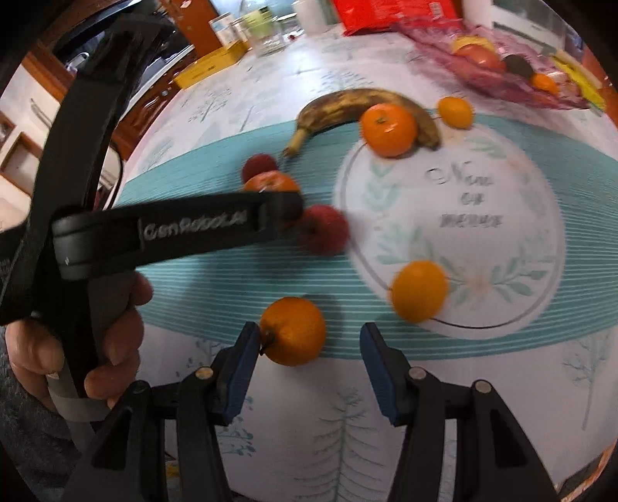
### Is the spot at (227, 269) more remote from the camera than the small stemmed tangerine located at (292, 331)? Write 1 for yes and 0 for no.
1

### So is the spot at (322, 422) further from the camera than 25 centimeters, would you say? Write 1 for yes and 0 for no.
0

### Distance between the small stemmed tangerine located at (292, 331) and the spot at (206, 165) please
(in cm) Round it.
Approx. 23 centimeters.

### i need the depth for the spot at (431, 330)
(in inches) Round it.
Approx. 5 inches.

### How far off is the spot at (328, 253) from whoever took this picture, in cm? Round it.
Approx. 15 centimeters.

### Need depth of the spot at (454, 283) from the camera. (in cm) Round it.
Approx. 13 centimeters.

